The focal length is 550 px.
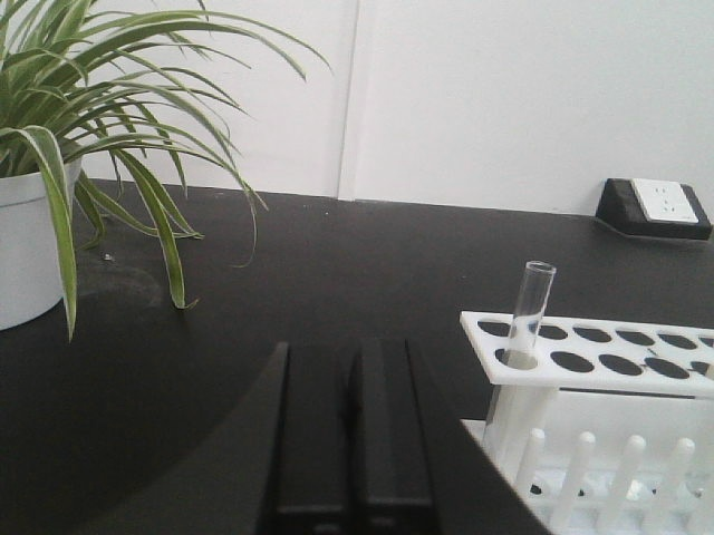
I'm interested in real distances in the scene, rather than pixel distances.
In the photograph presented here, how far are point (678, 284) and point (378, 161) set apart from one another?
0.44 metres

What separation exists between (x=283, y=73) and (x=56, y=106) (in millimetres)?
431

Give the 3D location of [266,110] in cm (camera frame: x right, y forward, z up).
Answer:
(-11.7, 81.4, 19.7)

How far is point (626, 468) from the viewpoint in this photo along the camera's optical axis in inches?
12.44

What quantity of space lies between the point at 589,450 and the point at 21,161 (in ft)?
1.39

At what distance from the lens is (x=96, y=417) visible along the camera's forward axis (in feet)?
1.19

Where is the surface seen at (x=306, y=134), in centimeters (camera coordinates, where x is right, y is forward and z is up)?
(-5.9, 83.4, 16.7)

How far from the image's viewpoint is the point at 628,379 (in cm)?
30.7

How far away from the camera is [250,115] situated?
2.668 ft

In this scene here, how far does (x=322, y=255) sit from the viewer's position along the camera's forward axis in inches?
25.61

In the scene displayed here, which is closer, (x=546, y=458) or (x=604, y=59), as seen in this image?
(x=546, y=458)

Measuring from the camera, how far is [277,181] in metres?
0.86

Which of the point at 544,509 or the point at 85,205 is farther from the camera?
the point at 85,205

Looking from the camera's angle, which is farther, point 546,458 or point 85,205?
point 85,205

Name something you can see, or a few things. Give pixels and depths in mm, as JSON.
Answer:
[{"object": "green plant", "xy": [112, 90], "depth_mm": 460}, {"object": "white pot", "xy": [26, 252], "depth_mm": 426}, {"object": "white rack", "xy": [540, 346], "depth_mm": 326}]

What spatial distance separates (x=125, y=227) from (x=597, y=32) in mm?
724

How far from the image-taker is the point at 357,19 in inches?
30.72

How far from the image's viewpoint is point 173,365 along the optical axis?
0.42 meters
